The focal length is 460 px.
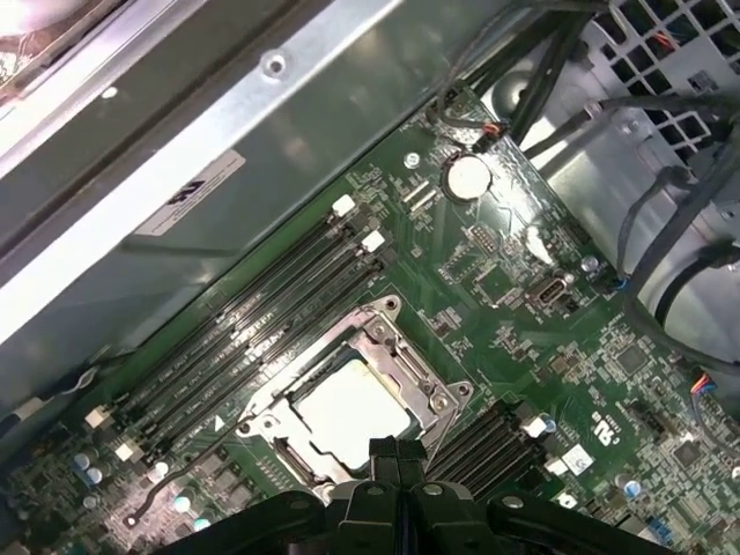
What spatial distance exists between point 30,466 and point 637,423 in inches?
12.12

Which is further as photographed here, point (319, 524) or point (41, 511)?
point (41, 511)

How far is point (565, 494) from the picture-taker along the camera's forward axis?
0.234 m

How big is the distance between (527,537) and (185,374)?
0.174 m

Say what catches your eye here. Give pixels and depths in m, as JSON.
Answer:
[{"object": "cpu", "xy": [347, 413], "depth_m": 0.220}]

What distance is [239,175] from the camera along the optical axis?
124mm

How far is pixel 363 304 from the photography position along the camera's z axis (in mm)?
223

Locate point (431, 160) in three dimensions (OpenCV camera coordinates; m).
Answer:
(0.030, -0.060, 0.222)

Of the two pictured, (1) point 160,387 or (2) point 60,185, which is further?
(1) point 160,387

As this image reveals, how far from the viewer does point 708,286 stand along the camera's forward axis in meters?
0.244

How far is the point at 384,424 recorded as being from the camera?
8.70 inches

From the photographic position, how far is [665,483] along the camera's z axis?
23.5cm

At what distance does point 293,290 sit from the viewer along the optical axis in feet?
0.727

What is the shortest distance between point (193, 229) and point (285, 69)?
7.7 centimetres

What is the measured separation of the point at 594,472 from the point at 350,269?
6.43 inches

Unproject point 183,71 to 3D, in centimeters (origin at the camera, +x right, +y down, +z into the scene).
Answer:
(-2.9, -3.3, 7.1)

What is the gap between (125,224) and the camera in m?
0.073
